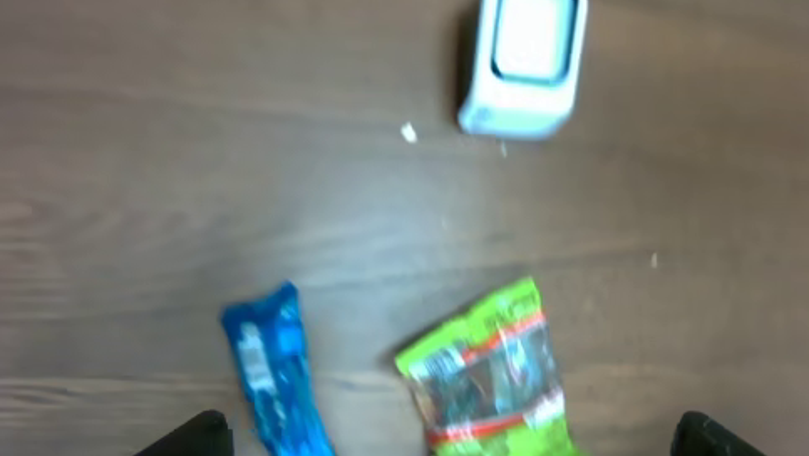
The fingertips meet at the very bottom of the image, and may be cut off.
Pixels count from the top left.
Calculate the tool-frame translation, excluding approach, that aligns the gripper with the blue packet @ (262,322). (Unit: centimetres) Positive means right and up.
(-13.5, -15.3)
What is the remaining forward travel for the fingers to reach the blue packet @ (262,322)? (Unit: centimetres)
26.7
